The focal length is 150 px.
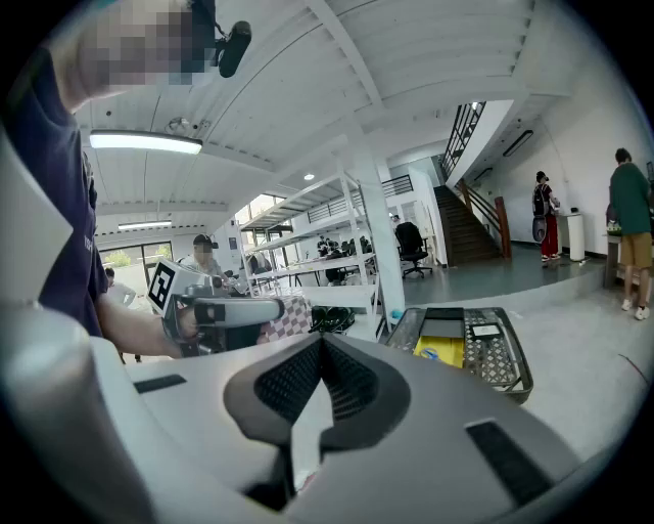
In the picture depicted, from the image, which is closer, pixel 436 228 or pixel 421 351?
pixel 421 351

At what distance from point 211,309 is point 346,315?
1876 millimetres

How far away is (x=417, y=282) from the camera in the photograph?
2499mm

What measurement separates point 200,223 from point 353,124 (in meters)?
5.208

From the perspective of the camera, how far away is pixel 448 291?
1798 mm

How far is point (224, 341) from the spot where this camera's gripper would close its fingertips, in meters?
0.148

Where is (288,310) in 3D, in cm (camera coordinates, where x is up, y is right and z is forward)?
(-49.4, -37.0, 143.5)

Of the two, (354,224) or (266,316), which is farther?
(354,224)

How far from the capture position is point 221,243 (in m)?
5.075

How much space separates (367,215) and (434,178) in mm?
7372

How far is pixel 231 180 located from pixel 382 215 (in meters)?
2.839

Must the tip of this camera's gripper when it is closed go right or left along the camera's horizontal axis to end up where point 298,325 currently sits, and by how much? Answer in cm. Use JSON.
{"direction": "left", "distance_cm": 27.5}

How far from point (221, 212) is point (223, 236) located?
205.2 cm

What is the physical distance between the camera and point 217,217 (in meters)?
3.985

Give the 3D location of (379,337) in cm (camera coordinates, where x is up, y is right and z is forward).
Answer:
(-89.8, 61.2, 163.0)

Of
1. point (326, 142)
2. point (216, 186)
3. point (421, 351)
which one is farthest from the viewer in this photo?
point (216, 186)

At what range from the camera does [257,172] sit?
2.552 metres

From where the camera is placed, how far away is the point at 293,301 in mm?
1507

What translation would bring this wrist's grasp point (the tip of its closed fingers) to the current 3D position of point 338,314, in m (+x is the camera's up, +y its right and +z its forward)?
(-0.650, 0.160, 1.800)

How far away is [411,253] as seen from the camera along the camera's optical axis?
3.041 m

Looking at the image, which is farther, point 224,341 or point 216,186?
point 216,186

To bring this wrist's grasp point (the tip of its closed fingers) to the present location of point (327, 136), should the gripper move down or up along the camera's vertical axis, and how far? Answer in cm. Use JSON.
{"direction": "up", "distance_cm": 178.1}

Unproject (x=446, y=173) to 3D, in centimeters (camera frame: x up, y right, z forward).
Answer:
(362.6, 501.2, 503.5)

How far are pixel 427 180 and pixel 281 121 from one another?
10.042 feet

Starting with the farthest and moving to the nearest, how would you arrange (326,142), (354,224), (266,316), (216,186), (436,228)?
(436,228) → (216,186) → (326,142) → (354,224) → (266,316)

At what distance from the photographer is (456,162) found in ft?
11.969

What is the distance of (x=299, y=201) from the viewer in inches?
72.74
